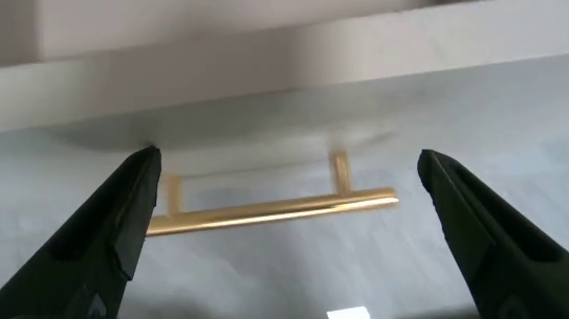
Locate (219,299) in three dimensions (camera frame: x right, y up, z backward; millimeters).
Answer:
(-121, -261, -621)

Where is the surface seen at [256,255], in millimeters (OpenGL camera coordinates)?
(-54, -182, -638)

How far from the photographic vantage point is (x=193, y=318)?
614 millimetres

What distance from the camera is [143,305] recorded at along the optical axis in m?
0.621

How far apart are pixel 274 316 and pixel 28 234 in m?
0.507

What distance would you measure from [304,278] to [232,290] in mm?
135

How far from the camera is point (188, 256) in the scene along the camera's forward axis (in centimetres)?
63.9

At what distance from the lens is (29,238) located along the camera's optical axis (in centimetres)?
64.7

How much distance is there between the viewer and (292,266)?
0.630 metres

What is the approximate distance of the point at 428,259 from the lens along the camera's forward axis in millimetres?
589

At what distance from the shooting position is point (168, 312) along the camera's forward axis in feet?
2.022

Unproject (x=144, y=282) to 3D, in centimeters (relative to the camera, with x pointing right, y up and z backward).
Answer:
(-26.7, -23.5, -62.8)

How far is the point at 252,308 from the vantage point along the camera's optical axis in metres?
0.616

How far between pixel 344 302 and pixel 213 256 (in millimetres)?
255

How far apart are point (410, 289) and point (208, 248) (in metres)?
0.369

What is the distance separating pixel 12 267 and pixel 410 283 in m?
0.755

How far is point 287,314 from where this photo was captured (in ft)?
2.009

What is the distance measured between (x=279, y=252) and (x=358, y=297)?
163 millimetres
